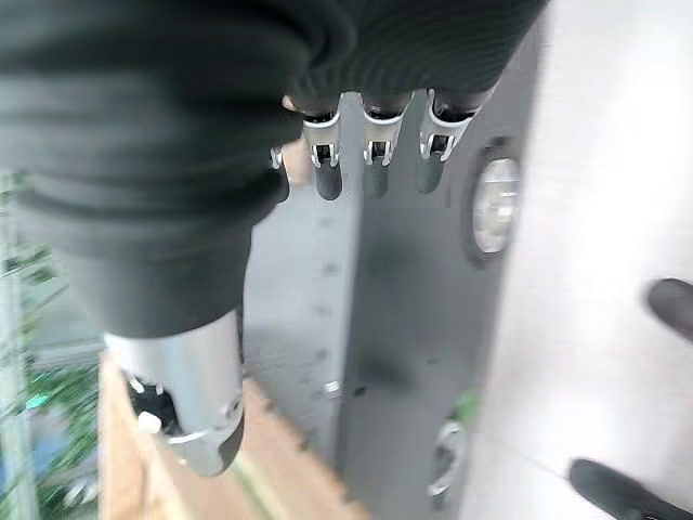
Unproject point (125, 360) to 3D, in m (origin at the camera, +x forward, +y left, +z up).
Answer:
(0.069, 0.041, -0.017)

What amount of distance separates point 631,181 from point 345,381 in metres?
0.514

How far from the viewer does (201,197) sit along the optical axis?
55 millimetres

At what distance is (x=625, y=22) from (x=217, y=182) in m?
0.728

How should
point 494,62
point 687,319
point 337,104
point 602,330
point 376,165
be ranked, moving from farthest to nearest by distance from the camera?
point 602,330 > point 687,319 > point 376,165 > point 337,104 > point 494,62

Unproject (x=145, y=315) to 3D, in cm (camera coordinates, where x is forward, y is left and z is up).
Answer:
(6.3, 3.4, -0.7)

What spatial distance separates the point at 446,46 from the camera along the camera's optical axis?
0.071 metres

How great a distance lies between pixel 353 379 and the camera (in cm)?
35.3

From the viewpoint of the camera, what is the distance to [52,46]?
0.039 m

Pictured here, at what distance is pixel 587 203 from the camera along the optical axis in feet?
1.756

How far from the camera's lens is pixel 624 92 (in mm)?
500

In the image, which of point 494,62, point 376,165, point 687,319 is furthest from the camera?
point 687,319

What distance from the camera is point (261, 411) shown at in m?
0.405

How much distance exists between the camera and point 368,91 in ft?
0.273

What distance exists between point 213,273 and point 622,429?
68.0 centimetres

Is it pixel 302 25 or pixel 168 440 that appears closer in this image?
pixel 302 25

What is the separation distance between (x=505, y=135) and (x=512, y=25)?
1.640 feet

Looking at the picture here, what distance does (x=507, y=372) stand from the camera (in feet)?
2.047

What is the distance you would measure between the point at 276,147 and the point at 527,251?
63.9cm

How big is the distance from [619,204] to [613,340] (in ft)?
0.671

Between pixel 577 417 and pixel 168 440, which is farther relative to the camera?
pixel 577 417

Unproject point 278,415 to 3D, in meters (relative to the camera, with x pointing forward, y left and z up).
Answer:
(0.402, 0.059, -0.162)

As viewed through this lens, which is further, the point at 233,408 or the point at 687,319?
the point at 687,319
